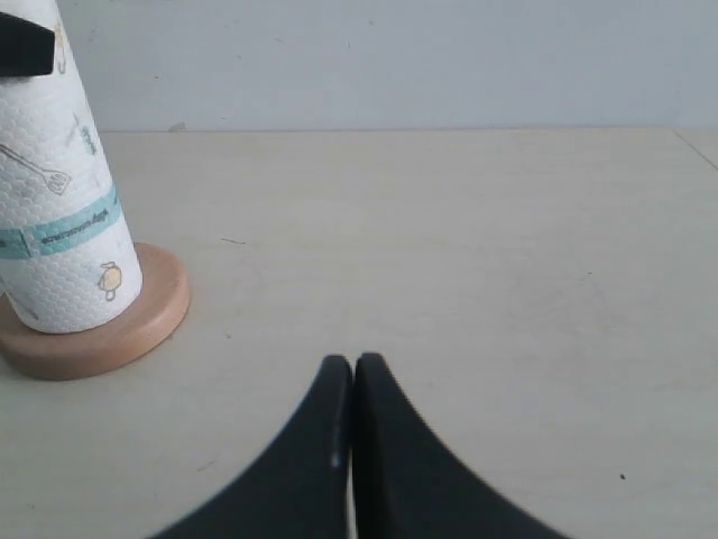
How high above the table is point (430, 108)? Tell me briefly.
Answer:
Its height is 1 inch.
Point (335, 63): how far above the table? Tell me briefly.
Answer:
It's 3 inches up.
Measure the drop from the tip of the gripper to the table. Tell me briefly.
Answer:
The tips are 7 inches up.
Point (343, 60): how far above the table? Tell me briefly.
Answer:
It's 3 inches up.
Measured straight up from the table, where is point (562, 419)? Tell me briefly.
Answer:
Its height is 0 inches.
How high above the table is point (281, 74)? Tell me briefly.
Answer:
It's 3 inches up.
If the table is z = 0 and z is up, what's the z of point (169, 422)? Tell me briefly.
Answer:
Its height is 0 inches.
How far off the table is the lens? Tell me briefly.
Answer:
It's 11 inches up.
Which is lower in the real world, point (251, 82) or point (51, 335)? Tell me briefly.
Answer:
Point (51, 335) is lower.
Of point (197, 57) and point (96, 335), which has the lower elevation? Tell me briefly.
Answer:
It's point (96, 335).
